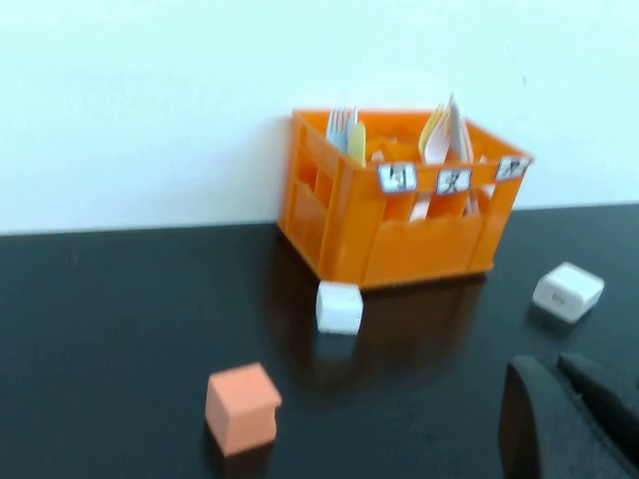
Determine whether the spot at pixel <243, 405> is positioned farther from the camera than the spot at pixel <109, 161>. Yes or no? No.
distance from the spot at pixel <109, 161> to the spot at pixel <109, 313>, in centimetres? Around 16.4 cm, point to point.
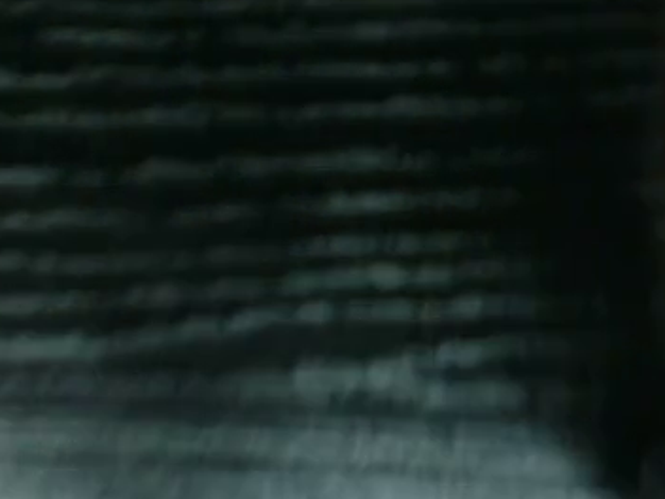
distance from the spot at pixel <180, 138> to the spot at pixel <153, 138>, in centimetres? Around 0.3 cm, point to point.
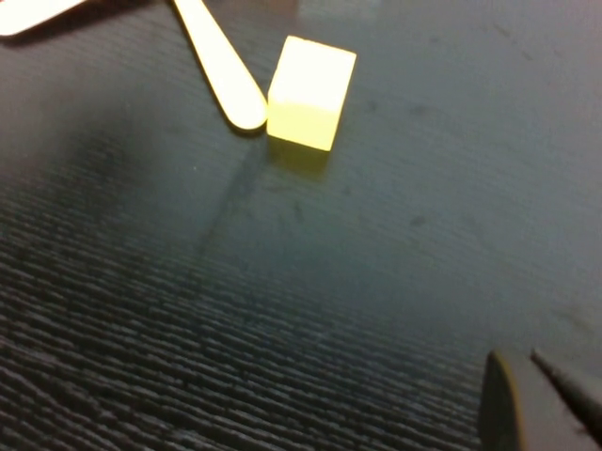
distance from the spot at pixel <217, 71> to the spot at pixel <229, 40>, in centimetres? Around 2.6 cm, point to point.
